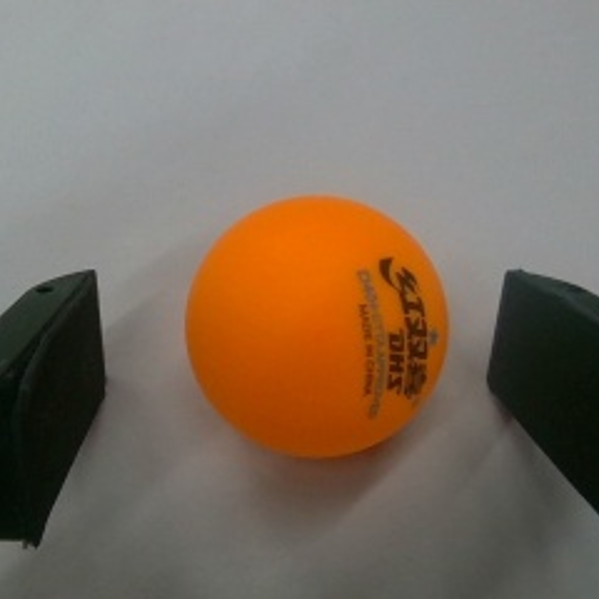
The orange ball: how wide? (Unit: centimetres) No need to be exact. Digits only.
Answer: 4
